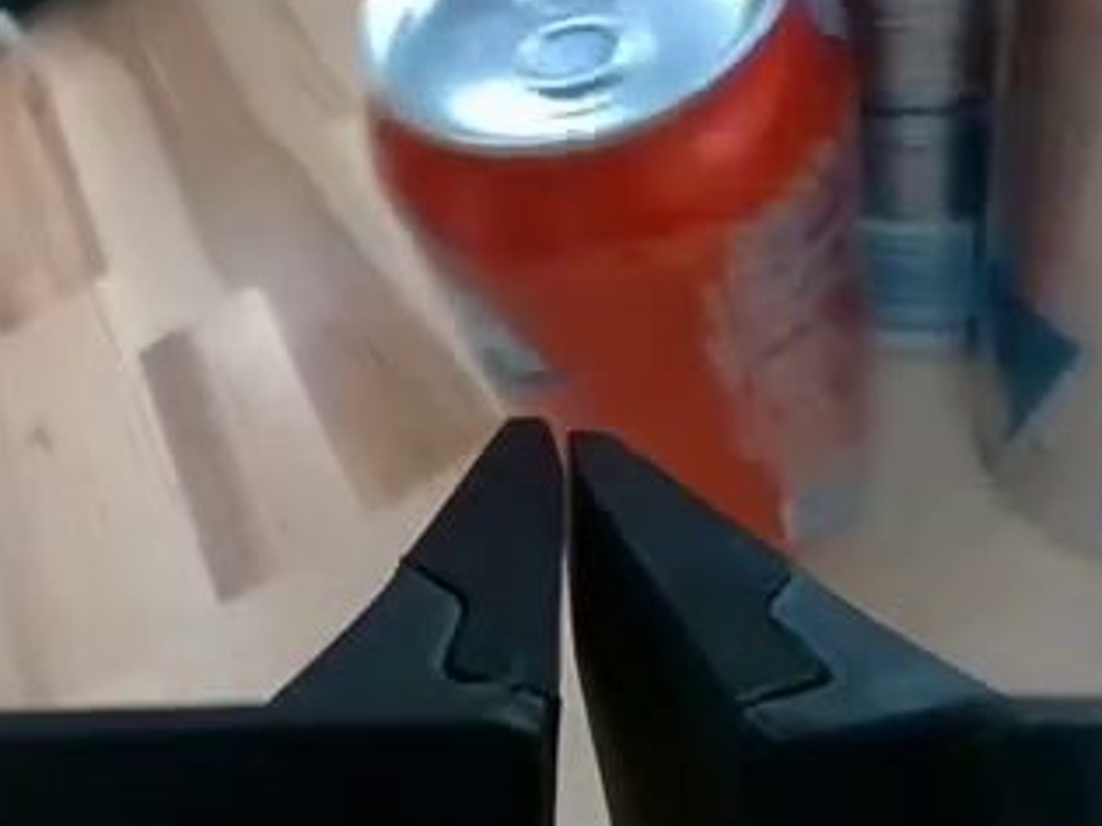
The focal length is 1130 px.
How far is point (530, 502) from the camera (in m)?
0.09
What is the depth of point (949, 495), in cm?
21.4
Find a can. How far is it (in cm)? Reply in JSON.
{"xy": [613, 78], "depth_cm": 13.0}
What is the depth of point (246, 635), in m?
0.26
